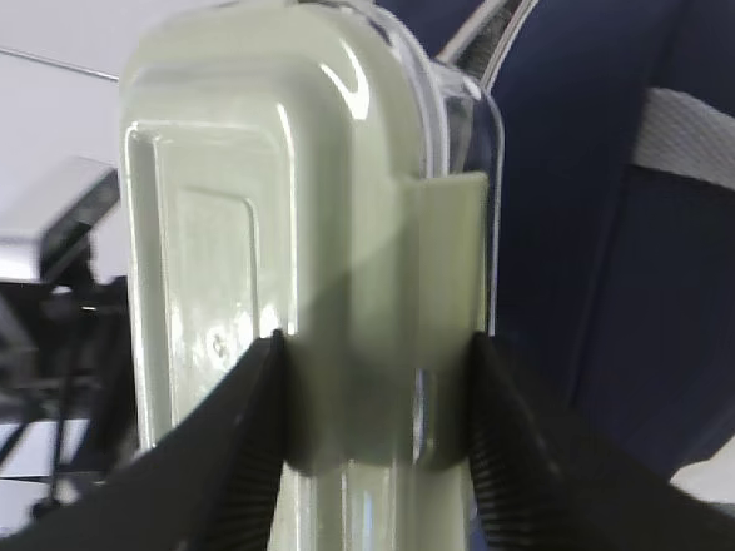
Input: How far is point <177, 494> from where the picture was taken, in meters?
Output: 0.071 meters.
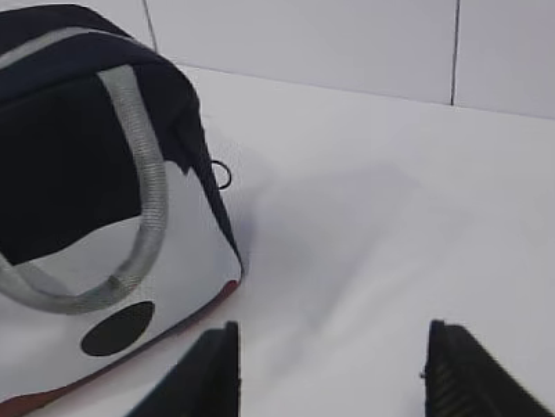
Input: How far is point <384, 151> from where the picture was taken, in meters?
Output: 0.686 meters.
